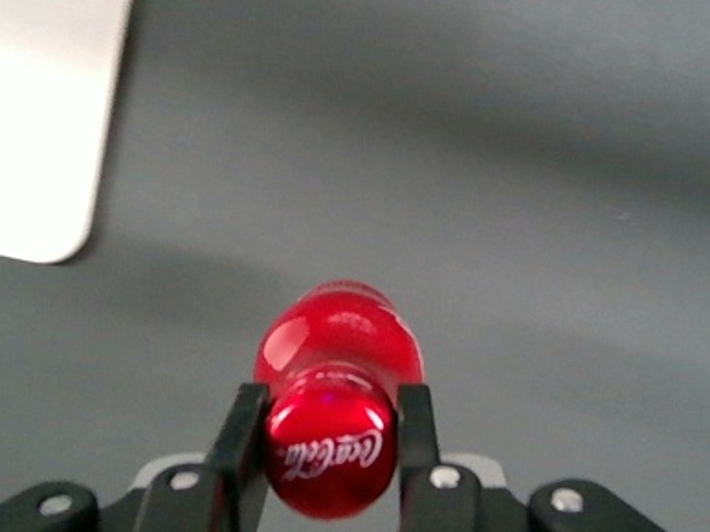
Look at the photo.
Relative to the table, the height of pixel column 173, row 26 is 0.000 meters.
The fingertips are 0.373 meters off the table.
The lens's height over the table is 0.526 meters.
